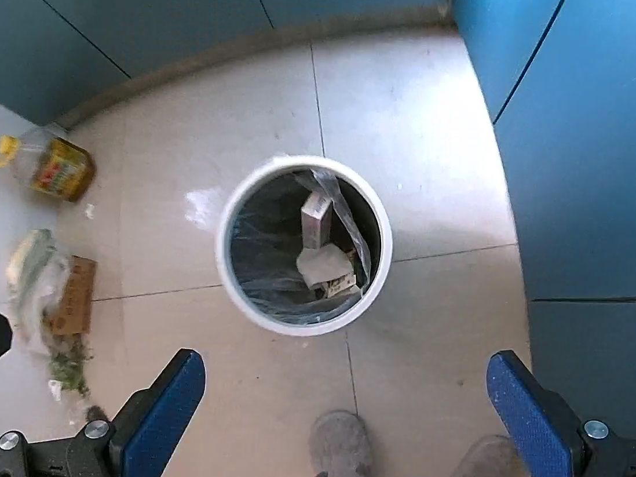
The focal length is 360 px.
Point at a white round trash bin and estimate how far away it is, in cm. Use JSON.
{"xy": [259, 237], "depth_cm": 57.6}
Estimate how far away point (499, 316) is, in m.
0.69
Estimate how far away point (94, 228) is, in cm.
84.4
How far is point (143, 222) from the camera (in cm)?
81.8
